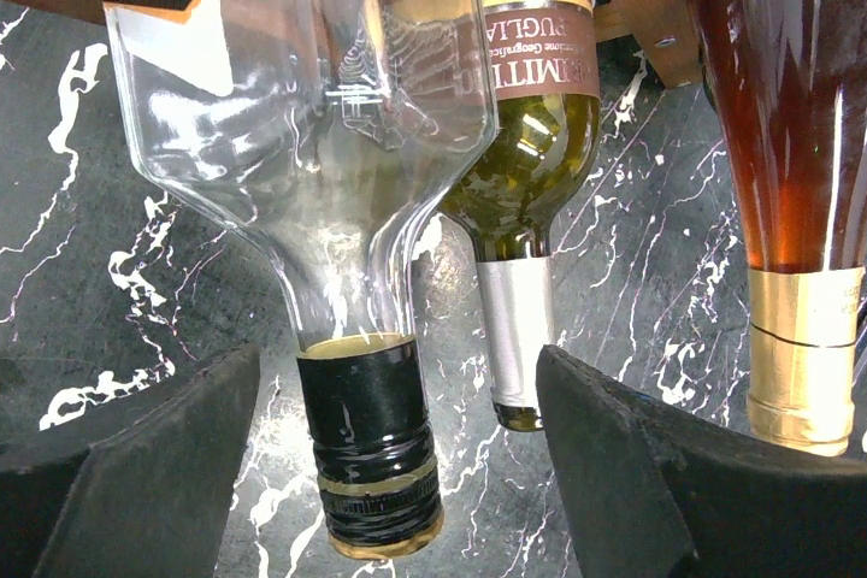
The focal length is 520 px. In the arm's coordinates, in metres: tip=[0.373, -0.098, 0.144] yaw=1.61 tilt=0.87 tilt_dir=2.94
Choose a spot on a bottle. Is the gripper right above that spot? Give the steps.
Bottle: pixel (520, 183)
Spot straight below the gripper: (395, 355)
Gap right in the picture: about 0.051 m
Gap up in the picture: about 0.055 m
Picture right, in the arm's axes = (cos(yaw), sin(yaw)) = (cos(1.61), sin(1.61)) = (-0.039, 0.999)
Picture up, in the arm's axes = (-sin(yaw), cos(yaw)) = (-0.999, -0.039)
Move = gap right * picture right + gap up * picture up = 0.051 * (-0.039, 0.999) + 0.055 * (-0.999, -0.039) = (-0.057, 0.049) m
New position = tip + move = (0.373, -0.098) + (-0.057, 0.049) = (0.316, -0.049) m
Distance to move = sqrt((-0.057)^2 + 0.049^2) = 0.075 m
Lined up (within 0.02 m)? 0.075 >= 0.02, so no
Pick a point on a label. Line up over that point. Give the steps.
Label: pixel (542, 42)
Spot straight below the gripper: (395, 355)
Gap right in the picture: about 0.048 m
Gap up in the picture: about 0.095 m
Picture right, in the arm's axes = (cos(yaw), sin(yaw)) = (cos(1.61), sin(1.61)) = (-0.039, 0.999)
Picture up, in the arm's axes = (-sin(yaw), cos(yaw)) = (-0.999, -0.039)
Move = gap right * picture right + gap up * picture up = 0.048 * (-0.039, 0.999) + 0.095 * (-0.999, -0.039) = (-0.097, 0.044) m
New position = tip + move = (0.373, -0.098) + (-0.097, 0.044) = (0.276, -0.054) m
Distance to move = sqrt((-0.097)^2 + 0.044^2) = 0.107 m
Lined up before the move (within 0.02 m)? 0.107 >= 0.02, so no
